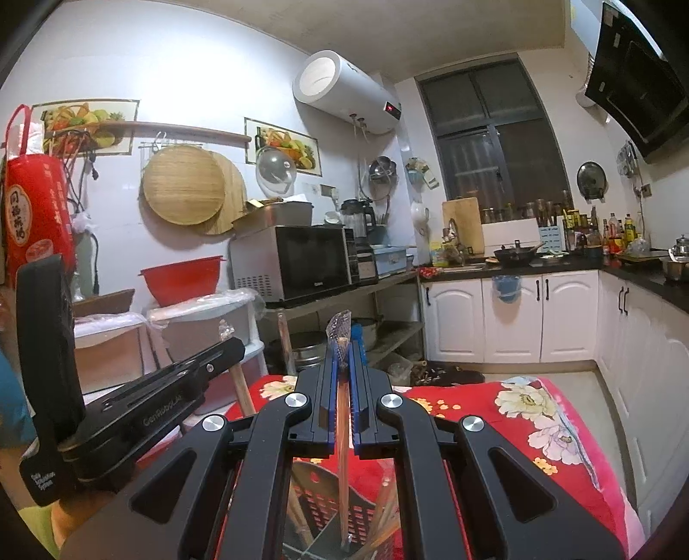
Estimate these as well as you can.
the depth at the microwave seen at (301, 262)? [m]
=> 0.954 metres.
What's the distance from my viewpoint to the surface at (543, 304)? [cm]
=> 126.8 centimetres.
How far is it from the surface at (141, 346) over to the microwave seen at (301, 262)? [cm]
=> 61.7 centimetres.
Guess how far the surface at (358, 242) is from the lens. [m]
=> 1.288 metres.
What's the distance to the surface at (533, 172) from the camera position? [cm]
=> 163.6 centimetres.
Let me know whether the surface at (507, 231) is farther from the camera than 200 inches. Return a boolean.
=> False
